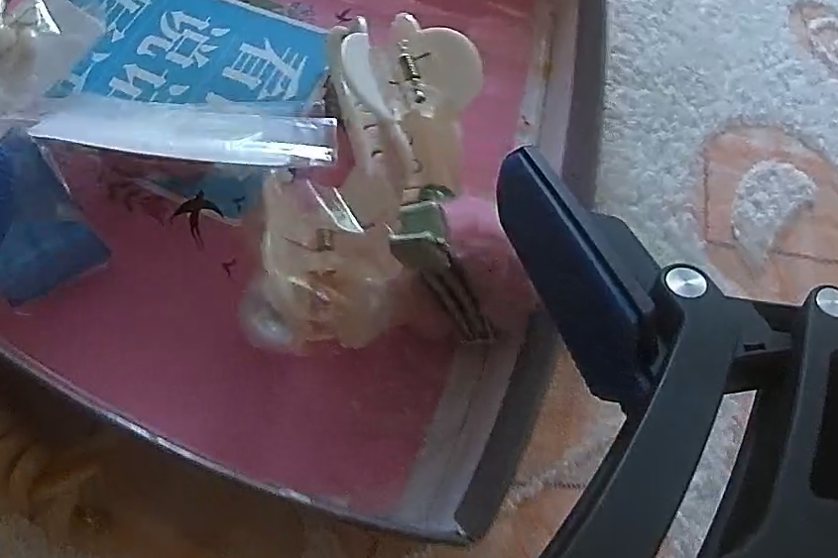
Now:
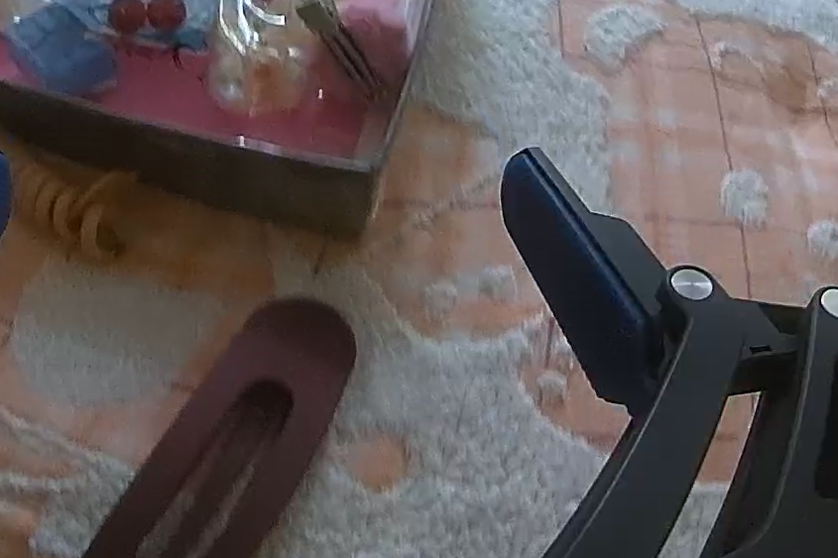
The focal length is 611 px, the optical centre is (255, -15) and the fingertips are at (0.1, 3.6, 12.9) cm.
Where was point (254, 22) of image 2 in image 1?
[317, 229]
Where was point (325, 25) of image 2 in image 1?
[428, 260]
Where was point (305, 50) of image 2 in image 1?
[390, 279]
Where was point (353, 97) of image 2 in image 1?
[447, 335]
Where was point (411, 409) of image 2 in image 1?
out of view
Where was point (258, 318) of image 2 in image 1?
out of view
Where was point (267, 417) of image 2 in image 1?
out of view
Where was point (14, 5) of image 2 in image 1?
out of view
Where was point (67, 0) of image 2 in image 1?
[42, 126]
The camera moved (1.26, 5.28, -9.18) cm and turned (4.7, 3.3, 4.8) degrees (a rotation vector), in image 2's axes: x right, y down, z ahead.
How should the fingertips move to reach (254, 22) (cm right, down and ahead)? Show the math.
Same point in image 1: (317, 229)
Lens distortion: small
Corrected for the turn = (317, 229) rotated by (-4.7, -3.3, -4.8) degrees = (306, 283)
Disparity in y = 283 − 22 = 261 px
Pixels from centre = 283 − (-15) = 298 px
Depth = (focal length × move down − pixels from centre × move ahead) / disparity = (611 × 5.28 − 298 × (-9.18)) / 261 = (3226.08 − (-2735.64)) / 261 = 5961.72 / 261 = 22.8 cm
Right of the camera = (x − centre x) × depth / focal length = (254 − 255) × 22.8 / 611 = 0.0 cm
Down from the camera = (y − centre y) × depth / focal length = (22 − (-15)) × 22.8 / 611 = 1.4 cm
Offset = (right, down, depth) − fingertips = (0.0, 1.4, 22.8) − (0.1, 3.6, 12.9) = (-0.1, -2.2, 9.9) cm
If I closed now, would that point be between the fingertips? no
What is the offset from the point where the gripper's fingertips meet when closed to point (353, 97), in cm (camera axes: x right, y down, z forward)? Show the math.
Same point in image 1: (447, 335)
Lens distortion: too large to triangulate
Depth by eye ≈ 21.5 cm
Right of the camera = (x − centre x) × depth / focal length = (353 − 255) × 21.5 / 611 = 3.4 cm
Down from the camera = (y − centre y) × depth / focal length = (97 − (-15)) × 21.5 / 611 = 3.9 cm
Offset = (right, down, depth) − fingertips = (3.4, 3.9, 21.5) − (0.1, 3.6, 12.9) = (3.3, 0.3, 8.6) cm
If I closed now, would that point be between the fingertips? no
